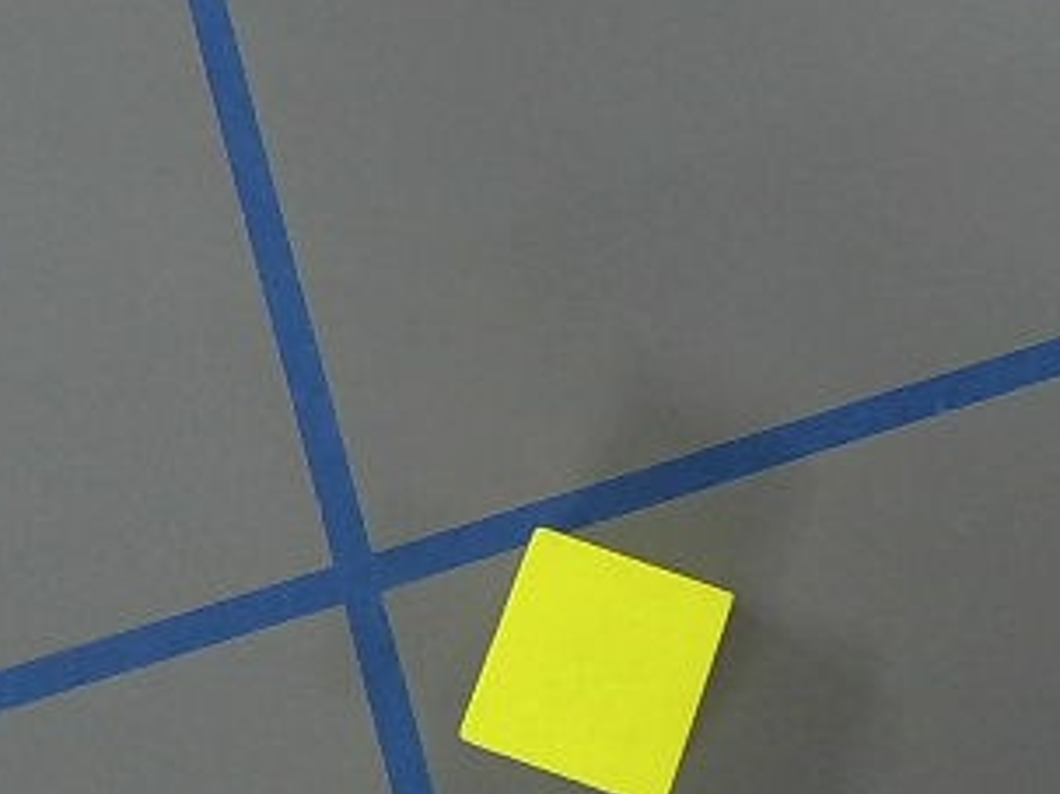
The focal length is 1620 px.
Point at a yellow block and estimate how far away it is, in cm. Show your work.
Pixel: (606, 641)
Opposite edges: (560, 775), (635, 560)
Size in the image = √((635 - 560)² + (775 - 560)²) = 228 px
Actual size ≈ 5.1 cm
Distance from the camera = focal length × actual size / size in the image = 1620 × 5.1 / 228 = 36.2 cm
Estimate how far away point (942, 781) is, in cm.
42.2
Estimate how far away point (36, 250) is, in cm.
44.6
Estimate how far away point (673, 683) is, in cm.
37.9
